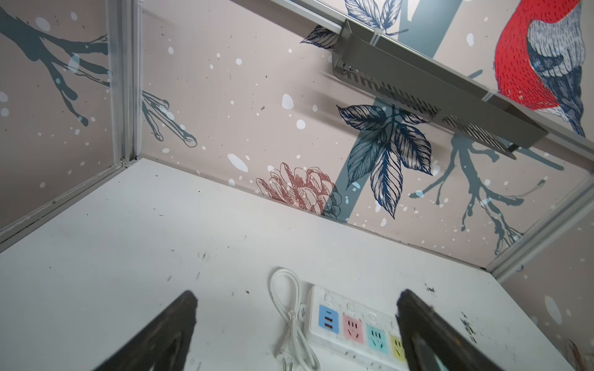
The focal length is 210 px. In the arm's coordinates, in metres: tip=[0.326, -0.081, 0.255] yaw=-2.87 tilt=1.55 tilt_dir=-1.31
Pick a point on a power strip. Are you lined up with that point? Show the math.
Power strip: at (345, 327)
Where the gripper would land if lowered vertically: below the picture
Gap right in the picture ≈ 0.171 m
Gap up in the picture ≈ 0.131 m
Picture right, in the arm's axes = (cos(yaw), sin(yaw)) = (cos(-2.87), sin(-2.87)) = (-0.963, -0.268)
Picture up, in the arm's axes = (-sin(yaw), cos(yaw)) = (0.268, -0.963)
Move = gap right * picture right + gap up * picture up = 0.171 * (-0.963, -0.268) + 0.131 * (0.268, -0.963) = (-0.130, -0.172) m
Goal = tip + move = (0.326, -0.081) + (-0.130, -0.172) = (0.196, -0.253) m
Distance to move = sqrt((-0.130)^2 + (-0.172)^2) = 0.216 m
Lined up (within 0.02 m)? 0.216 >= 0.02, so no
